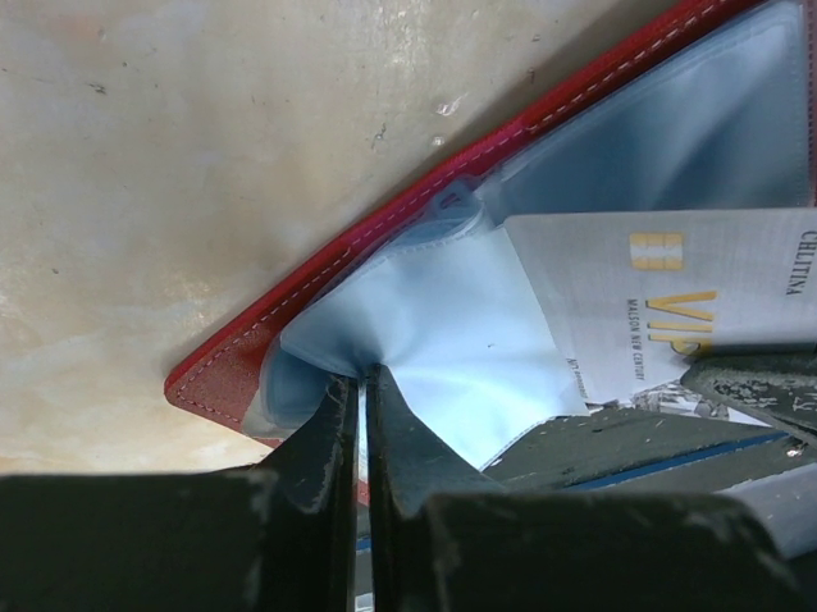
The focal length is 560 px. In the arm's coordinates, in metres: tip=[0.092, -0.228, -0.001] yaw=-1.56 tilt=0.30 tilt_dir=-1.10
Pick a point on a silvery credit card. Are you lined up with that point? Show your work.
Silvery credit card: at (663, 287)
Going straight down, the gripper lands at: (360, 374)
Error right in the picture ≈ 0.053 m
Error up in the picture ≈ 0.046 m
Picture right, in the arm's axes = (cos(yaw), sin(yaw)) = (cos(-1.56), sin(-1.56)) = (0.011, -1.000)
Picture up, in the arm's axes = (-sin(yaw), cos(yaw)) = (1.000, 0.011)
Move = error right * picture right + error up * picture up = 0.053 * (0.011, -1.000) + 0.046 * (1.000, 0.011) = (0.047, -0.052) m
New position = tip + move = (0.092, -0.228) + (0.047, -0.052) = (0.139, -0.280) m
Length of the move = sqrt(0.047^2 + (-0.052)^2) = 0.070 m
Lined up (within 0.02 m)? 0.070 >= 0.02, so no
